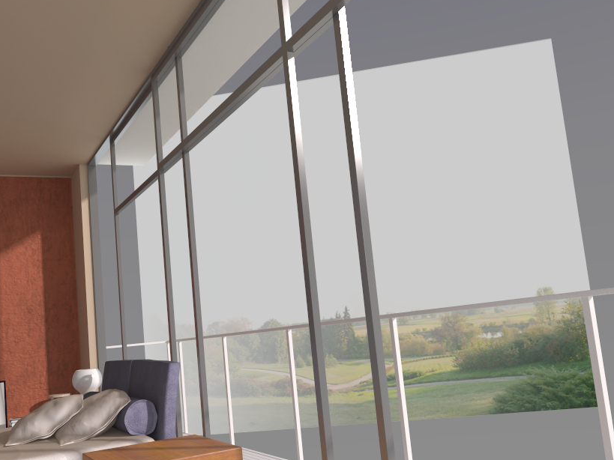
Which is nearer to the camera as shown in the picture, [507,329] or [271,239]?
[507,329]

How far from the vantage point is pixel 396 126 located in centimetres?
2418

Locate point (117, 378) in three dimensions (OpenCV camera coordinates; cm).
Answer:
(-131, 103, 458)

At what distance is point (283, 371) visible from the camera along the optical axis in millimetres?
23834

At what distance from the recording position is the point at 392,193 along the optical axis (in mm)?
23910

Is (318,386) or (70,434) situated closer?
(318,386)

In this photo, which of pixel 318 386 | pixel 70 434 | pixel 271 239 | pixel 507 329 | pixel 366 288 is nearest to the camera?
pixel 366 288

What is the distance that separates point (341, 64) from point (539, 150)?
21.8 metres

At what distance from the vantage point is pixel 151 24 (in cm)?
446

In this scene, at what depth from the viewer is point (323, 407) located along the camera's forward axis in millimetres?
2968

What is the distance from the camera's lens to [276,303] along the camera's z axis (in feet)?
79.4

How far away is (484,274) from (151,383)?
20.4 metres

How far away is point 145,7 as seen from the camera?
4.24m

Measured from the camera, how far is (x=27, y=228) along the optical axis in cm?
770

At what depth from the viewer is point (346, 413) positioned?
23.2m

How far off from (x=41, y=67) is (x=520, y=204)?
2031 centimetres

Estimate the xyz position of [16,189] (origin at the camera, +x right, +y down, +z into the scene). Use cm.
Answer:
(-337, -47, 772)

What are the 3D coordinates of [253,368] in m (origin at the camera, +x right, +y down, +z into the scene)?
(-1.93, 5.03, 24.06)

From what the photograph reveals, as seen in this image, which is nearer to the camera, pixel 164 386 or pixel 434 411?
pixel 164 386

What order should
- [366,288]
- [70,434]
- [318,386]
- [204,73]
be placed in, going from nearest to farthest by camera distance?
[366,288] → [318,386] → [70,434] → [204,73]

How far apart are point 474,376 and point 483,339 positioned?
131 cm

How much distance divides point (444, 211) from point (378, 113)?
436 centimetres

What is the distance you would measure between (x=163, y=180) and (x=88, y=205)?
274cm
